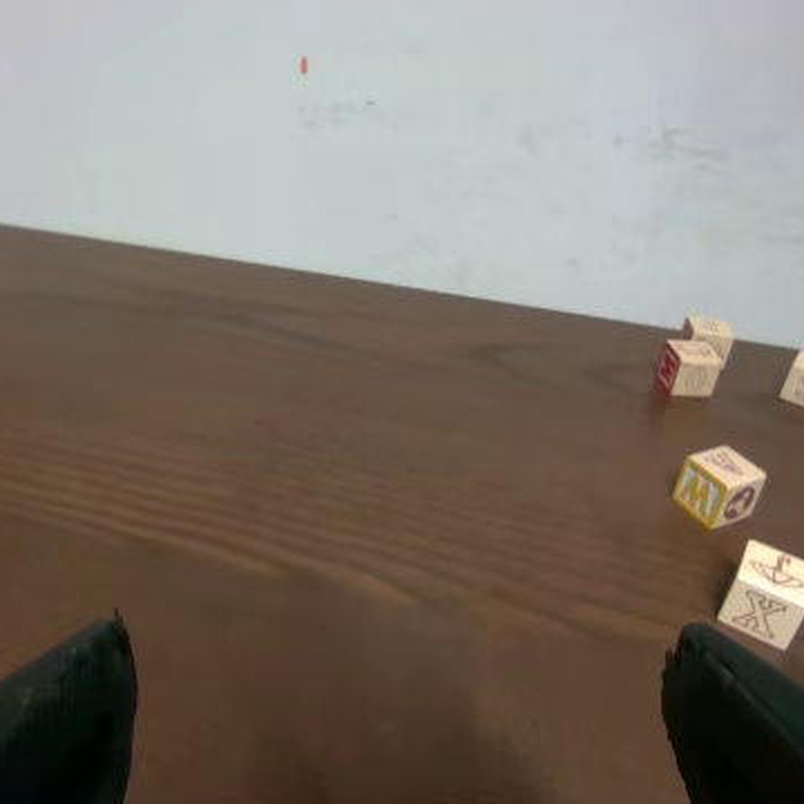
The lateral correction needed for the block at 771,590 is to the right.
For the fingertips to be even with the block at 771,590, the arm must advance 0.170m.
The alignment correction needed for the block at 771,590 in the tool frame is 0.157m to the right and 0.134m down.
